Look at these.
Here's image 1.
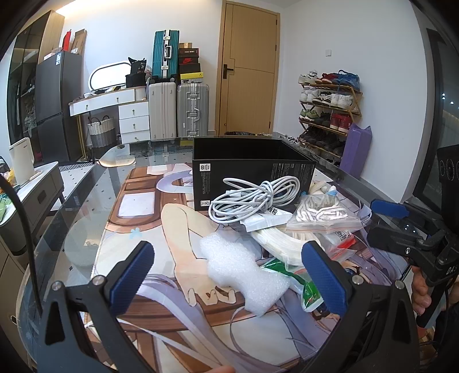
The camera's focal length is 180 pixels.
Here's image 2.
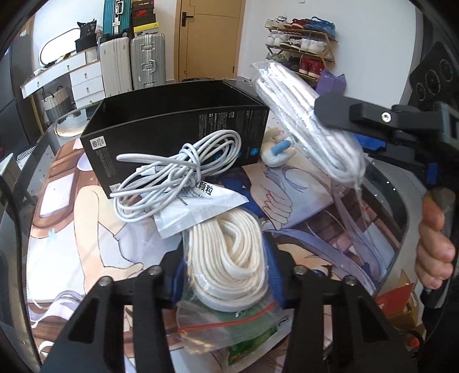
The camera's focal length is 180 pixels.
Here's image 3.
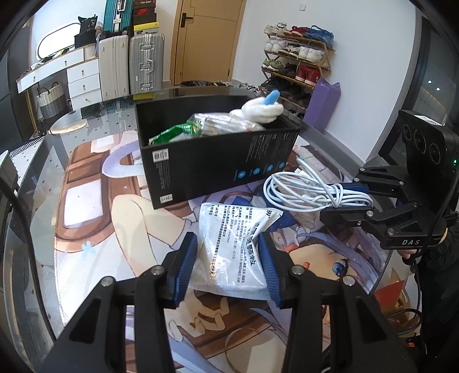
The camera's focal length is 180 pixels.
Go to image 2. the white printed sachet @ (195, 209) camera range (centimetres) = 12
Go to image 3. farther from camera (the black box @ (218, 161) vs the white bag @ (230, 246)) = black box
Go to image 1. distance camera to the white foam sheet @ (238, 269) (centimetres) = 15
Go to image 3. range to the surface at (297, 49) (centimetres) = 107
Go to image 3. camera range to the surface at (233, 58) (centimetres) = 207
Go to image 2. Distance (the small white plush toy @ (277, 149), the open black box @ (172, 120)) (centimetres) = 12
